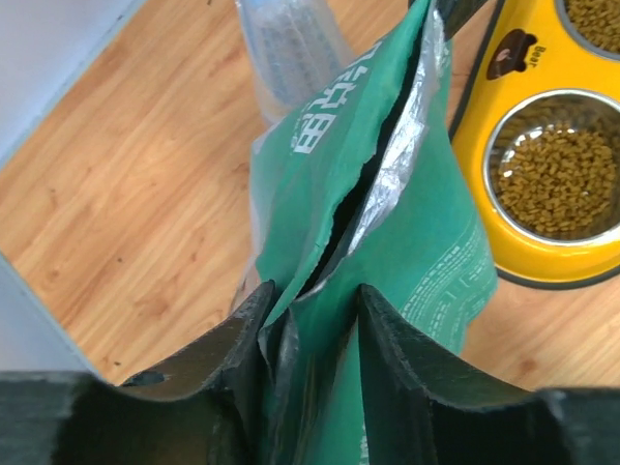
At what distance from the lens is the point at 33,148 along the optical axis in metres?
0.561

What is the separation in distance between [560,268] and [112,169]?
49.2cm

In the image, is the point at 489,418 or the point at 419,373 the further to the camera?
the point at 419,373

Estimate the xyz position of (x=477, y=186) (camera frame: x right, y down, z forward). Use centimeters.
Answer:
(15.2, -4.1, 40.0)

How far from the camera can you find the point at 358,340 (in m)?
0.145

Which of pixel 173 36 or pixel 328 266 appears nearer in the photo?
pixel 328 266

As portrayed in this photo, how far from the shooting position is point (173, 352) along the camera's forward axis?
0.498 metres

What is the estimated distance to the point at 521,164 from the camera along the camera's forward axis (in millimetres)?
420

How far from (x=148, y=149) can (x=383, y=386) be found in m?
0.489

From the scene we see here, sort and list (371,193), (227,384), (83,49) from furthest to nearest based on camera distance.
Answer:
1. (83,49)
2. (371,193)
3. (227,384)

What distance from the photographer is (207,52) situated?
520mm

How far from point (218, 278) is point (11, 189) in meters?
0.299

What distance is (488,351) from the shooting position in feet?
1.402

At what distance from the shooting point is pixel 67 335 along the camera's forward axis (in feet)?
1.762

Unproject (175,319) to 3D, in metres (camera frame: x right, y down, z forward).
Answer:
(-0.150, 0.097, 0.501)

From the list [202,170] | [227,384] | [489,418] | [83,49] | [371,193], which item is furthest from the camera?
[83,49]

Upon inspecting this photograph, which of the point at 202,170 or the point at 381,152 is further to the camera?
the point at 202,170

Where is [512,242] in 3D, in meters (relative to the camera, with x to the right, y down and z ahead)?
(0.182, 0.009, 0.395)

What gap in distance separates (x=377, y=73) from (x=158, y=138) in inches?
17.51

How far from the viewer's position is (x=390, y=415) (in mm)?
93

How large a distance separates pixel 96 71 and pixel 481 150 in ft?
1.497

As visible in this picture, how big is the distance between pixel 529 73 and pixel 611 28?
3.84 inches

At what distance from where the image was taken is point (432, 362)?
86 mm
